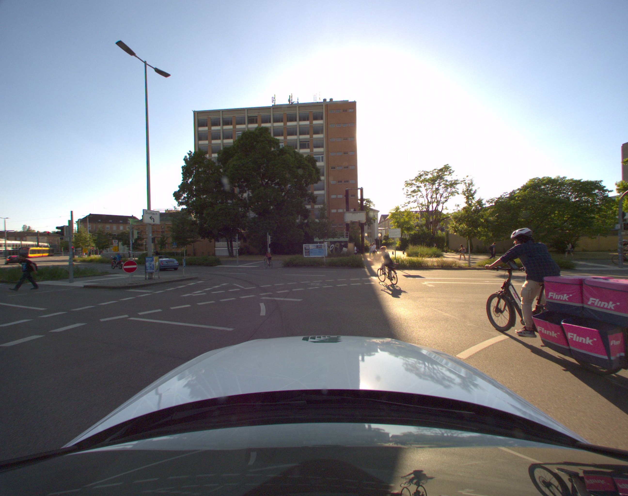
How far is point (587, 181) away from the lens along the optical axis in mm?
20198

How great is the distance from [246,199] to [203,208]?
5.72m

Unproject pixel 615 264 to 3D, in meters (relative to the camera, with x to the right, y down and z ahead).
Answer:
(22.58, 1.31, 17.85)

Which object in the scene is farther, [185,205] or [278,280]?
[185,205]

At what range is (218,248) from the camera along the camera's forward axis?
49.4 meters

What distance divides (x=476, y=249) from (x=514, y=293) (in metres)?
35.3

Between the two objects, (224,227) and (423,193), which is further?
(423,193)

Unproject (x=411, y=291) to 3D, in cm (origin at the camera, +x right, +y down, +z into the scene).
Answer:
(337, 163, 856)

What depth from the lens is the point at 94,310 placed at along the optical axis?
6.62 meters

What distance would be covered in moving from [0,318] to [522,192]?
33402mm

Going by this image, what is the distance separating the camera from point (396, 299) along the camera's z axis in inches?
276

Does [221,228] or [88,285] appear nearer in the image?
[88,285]

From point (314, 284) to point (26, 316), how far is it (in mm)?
8770

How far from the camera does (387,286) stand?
32.5 ft

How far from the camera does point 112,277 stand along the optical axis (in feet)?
52.8

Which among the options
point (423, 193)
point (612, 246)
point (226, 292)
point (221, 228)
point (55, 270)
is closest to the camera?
point (226, 292)

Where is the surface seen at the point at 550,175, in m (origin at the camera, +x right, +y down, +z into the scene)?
(24.62, -7.42, 24.93)

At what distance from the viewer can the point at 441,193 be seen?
4988 cm

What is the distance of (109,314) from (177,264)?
1671 centimetres

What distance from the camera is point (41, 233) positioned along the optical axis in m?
47.5

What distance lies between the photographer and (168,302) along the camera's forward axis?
293 inches

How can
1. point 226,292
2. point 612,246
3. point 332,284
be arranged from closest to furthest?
point 226,292 → point 332,284 → point 612,246

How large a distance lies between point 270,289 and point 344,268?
36.5 feet
